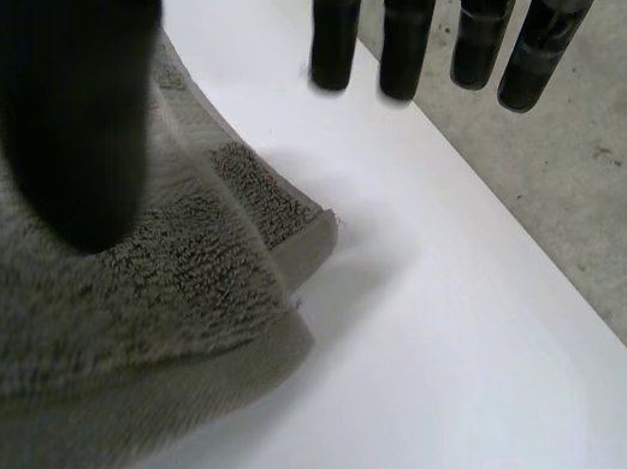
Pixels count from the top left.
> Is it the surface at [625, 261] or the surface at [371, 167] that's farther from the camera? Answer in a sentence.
Of the surface at [625, 261] and the surface at [371, 167], the one farther from the camera is the surface at [625, 261].
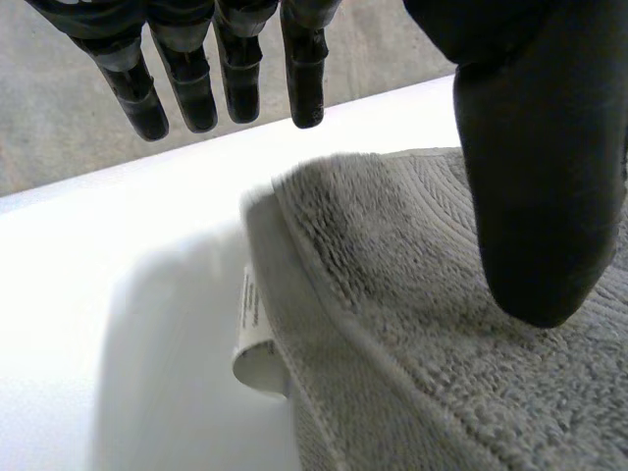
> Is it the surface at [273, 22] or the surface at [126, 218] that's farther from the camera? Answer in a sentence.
Of the surface at [273, 22] and the surface at [126, 218], the one farther from the camera is the surface at [273, 22].
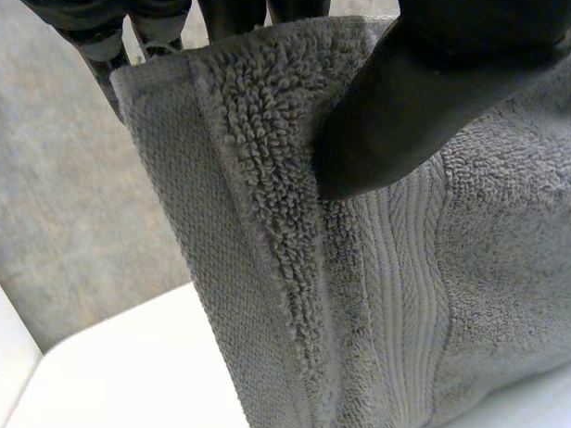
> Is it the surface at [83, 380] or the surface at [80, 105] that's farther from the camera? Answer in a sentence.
Of the surface at [83, 380] and the surface at [80, 105], the one farther from the camera is the surface at [80, 105].
